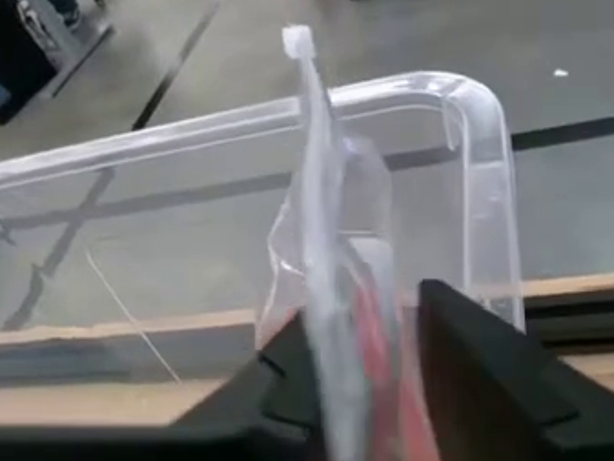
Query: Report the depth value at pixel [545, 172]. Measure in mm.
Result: 1449 mm
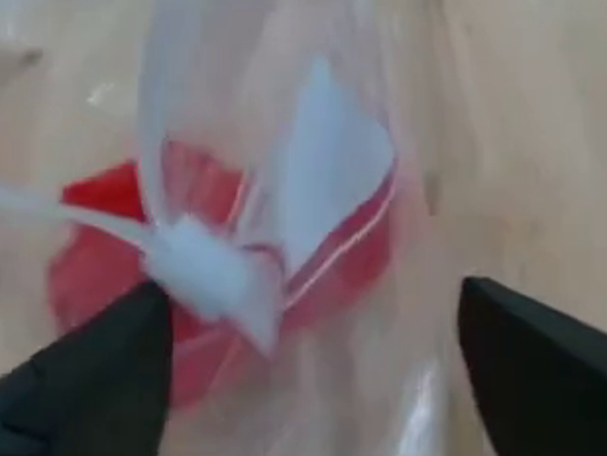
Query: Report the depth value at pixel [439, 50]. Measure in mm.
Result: 287 mm
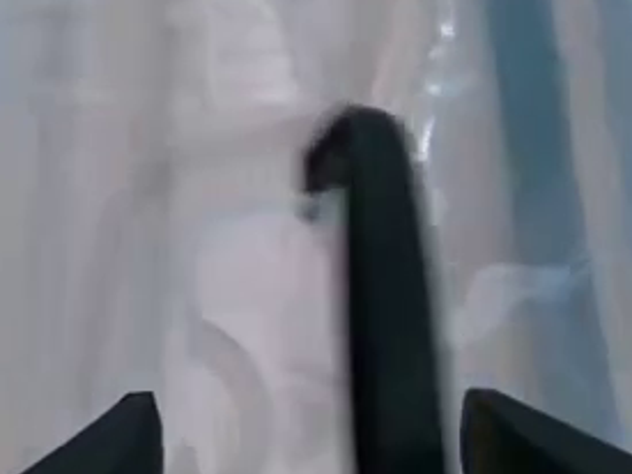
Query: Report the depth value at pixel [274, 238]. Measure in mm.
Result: 314 mm
